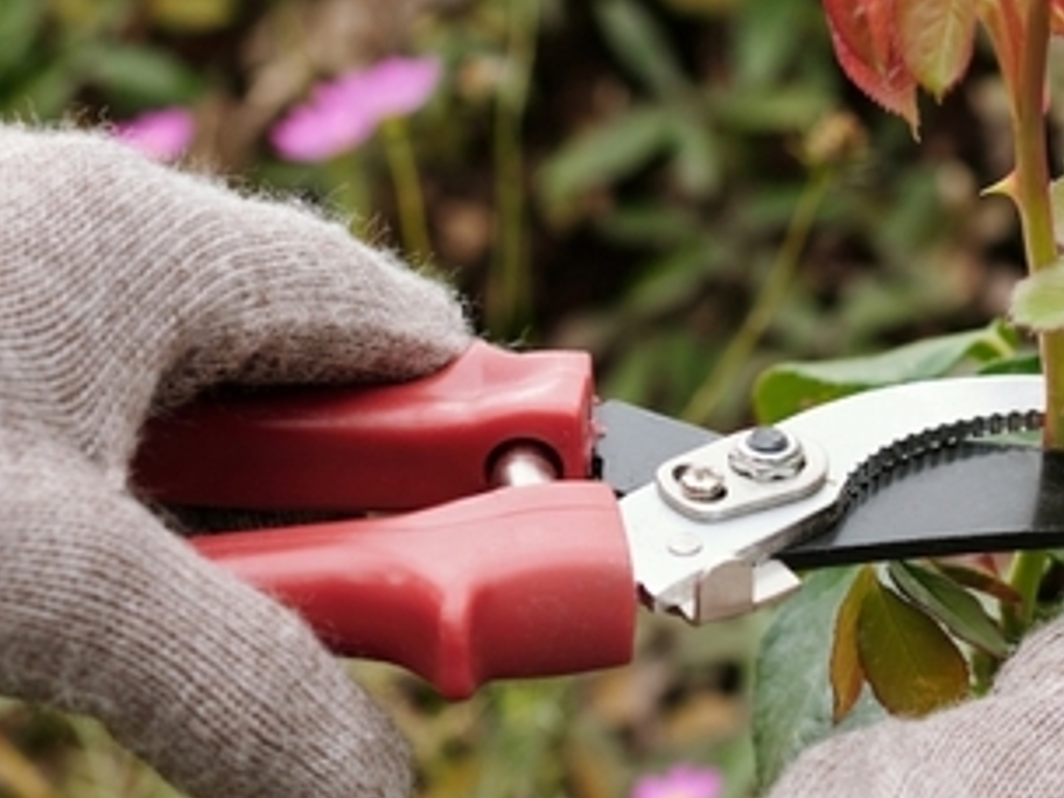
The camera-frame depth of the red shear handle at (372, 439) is 45.0cm.
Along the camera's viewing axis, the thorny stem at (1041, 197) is 43.4cm out.
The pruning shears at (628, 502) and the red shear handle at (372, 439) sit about 3.4cm from each other.
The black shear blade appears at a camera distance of 43.2cm.
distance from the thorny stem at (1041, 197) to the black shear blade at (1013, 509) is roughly 3.9cm
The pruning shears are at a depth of 44.8cm.
